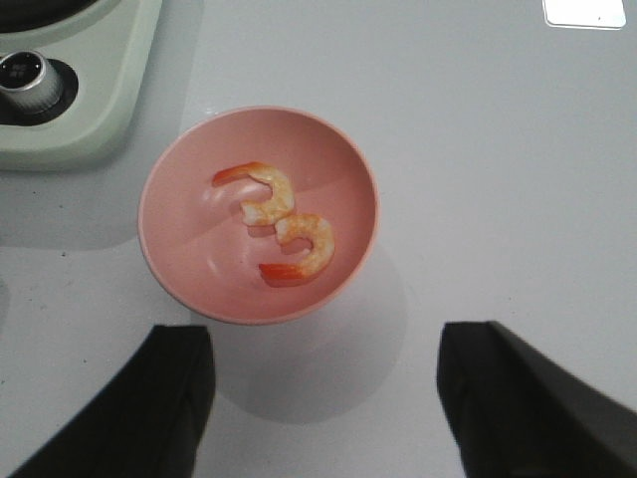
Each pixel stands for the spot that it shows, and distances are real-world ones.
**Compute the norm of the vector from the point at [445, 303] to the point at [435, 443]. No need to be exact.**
82 mm

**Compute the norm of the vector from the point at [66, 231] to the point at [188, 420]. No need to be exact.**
284 mm

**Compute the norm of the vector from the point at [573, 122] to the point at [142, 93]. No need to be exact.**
325 mm

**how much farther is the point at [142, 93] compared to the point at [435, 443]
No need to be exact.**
99 mm

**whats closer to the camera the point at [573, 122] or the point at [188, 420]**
the point at [188, 420]

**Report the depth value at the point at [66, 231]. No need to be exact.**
334 mm

